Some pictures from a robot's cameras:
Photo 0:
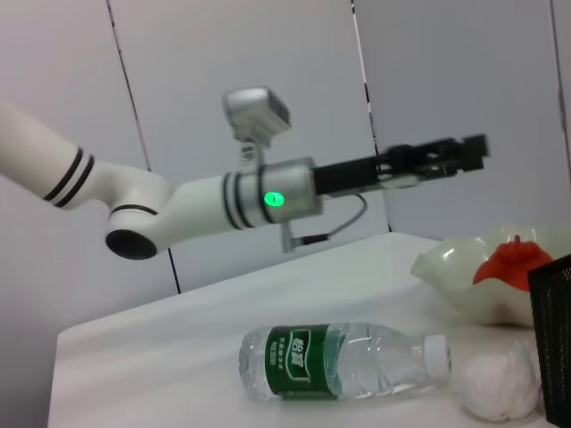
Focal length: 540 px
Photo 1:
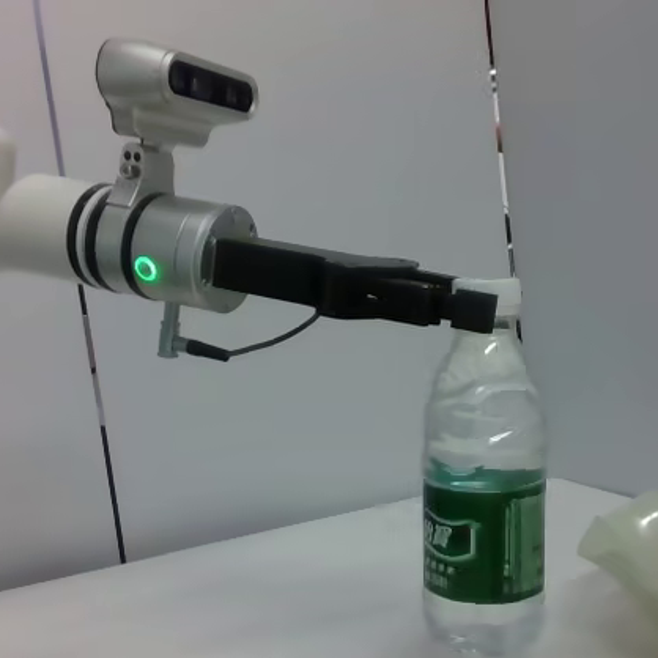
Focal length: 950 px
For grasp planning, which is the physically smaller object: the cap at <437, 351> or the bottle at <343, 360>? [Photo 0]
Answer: cap
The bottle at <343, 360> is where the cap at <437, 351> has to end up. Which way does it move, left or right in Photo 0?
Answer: left
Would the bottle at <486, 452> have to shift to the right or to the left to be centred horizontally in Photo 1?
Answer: left
